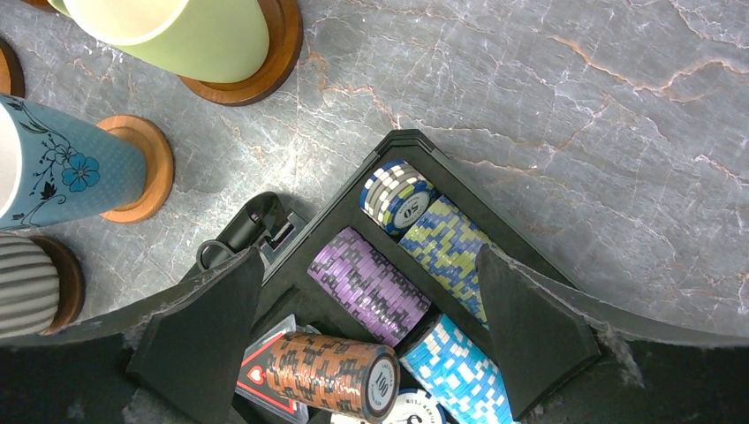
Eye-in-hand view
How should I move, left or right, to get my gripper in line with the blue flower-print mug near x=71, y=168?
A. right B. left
B
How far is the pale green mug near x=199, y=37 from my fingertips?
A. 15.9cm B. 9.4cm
A
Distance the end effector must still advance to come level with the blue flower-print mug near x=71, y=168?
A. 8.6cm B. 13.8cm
A
